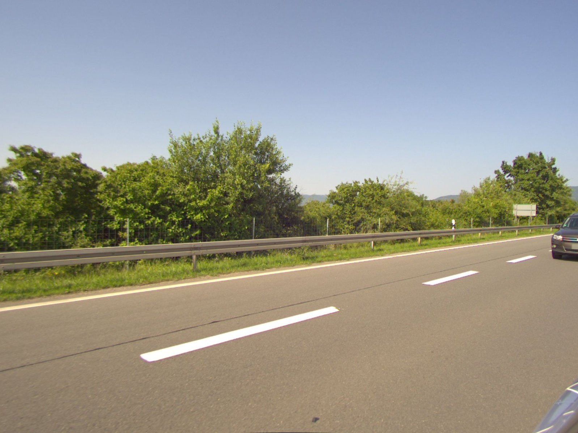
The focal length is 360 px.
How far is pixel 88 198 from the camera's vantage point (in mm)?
10620

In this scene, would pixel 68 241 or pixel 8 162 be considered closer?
pixel 68 241

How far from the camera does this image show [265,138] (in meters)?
12.8

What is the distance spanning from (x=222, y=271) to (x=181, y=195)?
125 inches

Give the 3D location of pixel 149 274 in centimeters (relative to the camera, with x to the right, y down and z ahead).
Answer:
(-337, 134, 869)

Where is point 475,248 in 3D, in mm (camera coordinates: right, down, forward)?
(8781, 1447, 16857)

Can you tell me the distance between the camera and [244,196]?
41.2ft

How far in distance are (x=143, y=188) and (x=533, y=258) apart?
1339cm

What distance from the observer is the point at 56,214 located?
1006cm

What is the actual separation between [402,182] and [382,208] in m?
2.06

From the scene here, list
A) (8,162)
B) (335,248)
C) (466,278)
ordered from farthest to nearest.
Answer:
(335,248) → (8,162) → (466,278)

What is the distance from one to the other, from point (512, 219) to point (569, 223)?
21239 millimetres

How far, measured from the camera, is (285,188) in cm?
1614

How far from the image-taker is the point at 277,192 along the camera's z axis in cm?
1579

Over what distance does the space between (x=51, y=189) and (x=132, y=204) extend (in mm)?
2398

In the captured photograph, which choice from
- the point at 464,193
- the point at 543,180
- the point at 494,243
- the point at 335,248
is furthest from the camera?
the point at 464,193

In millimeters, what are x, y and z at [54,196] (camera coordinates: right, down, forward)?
(-6375, -533, 9768)

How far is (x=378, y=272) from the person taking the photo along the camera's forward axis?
31.1 ft

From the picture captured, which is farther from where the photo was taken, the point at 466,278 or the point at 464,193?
the point at 464,193

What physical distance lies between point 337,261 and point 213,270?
15.0 feet

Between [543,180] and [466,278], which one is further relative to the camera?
[543,180]

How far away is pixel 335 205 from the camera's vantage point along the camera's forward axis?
2076cm

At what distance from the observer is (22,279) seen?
8040mm
